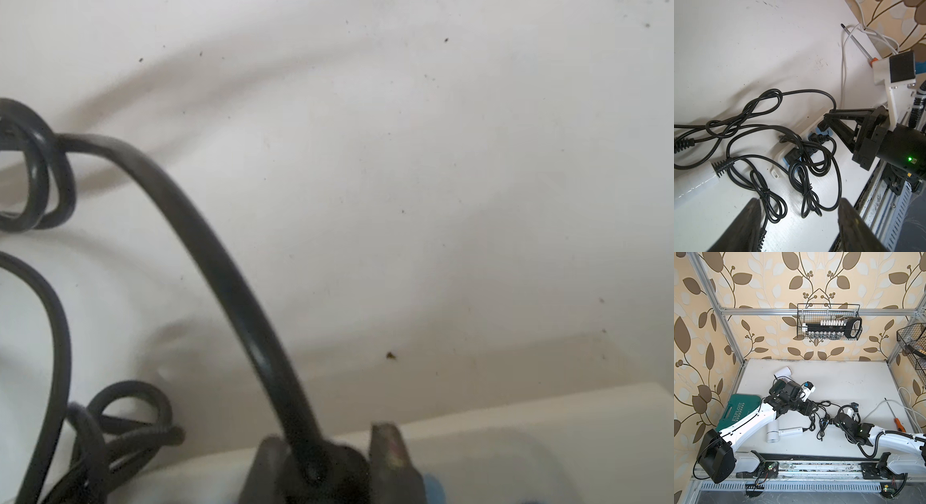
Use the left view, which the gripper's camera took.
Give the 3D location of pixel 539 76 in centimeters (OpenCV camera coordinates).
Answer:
(6.2, -5.1, 16.2)

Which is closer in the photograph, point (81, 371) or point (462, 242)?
point (462, 242)

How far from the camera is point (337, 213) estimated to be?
0.172 m

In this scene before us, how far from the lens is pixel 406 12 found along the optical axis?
0.584 feet

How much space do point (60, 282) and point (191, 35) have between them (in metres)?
0.100

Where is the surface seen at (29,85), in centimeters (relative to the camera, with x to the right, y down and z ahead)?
(-13.4, -6.8, 22.0)

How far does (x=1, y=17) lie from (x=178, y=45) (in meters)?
0.105

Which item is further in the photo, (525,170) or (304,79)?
(304,79)

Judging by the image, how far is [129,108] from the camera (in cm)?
20.2

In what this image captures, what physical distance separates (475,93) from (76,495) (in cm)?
15.5

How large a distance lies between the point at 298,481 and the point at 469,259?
89 mm

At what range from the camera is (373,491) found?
8.0cm

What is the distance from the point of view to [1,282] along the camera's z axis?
0.666 ft

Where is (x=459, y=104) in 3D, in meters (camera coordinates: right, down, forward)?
(0.039, -0.045, 0.167)

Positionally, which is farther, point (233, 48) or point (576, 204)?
point (233, 48)

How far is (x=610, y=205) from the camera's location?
0.151m

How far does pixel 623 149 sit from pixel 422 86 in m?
0.061

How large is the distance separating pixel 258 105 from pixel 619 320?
127 millimetres

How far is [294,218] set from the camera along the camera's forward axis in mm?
175

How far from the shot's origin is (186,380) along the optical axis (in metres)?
0.176

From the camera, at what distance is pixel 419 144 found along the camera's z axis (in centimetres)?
16.8
